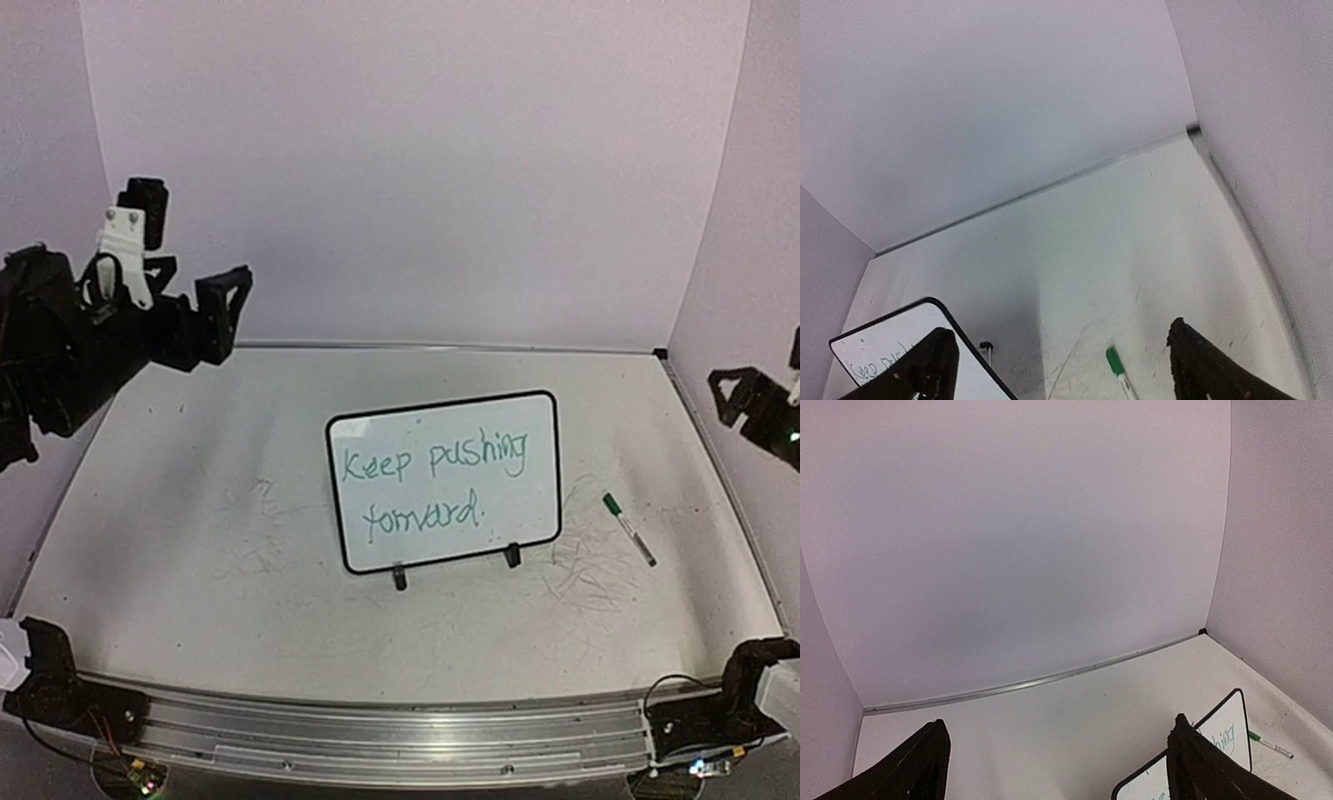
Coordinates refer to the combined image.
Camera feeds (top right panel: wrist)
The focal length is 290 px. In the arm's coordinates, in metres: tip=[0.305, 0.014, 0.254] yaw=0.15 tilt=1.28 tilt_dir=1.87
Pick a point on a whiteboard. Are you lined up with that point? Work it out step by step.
Whiteboard: pixel (892, 346)
Going straight down, the gripper lands at: (1167, 391)
Offset right in the picture ~ -0.285 m
Offset up in the picture ~ 0.042 m
Picture right, in the arm's axes = (cos(yaw), sin(yaw)) = (cos(0.15), sin(0.15)) = (0.989, 0.149)
Picture up, in the arm's axes = (-sin(yaw), cos(yaw)) = (-0.149, 0.989)
Move = offset right * picture right + offset up * picture up = -0.285 * (0.989, 0.149) + 0.042 * (-0.149, 0.989) = (-0.288, -0.001) m
Target = tip + move = (0.305, 0.014) + (-0.288, -0.001) = (0.017, 0.013) m
Distance to move = sqrt((-0.288)**2 + (-0.001)**2) = 0.288 m
Lined up (within 0.02 m)? 0.288 >= 0.02, so no
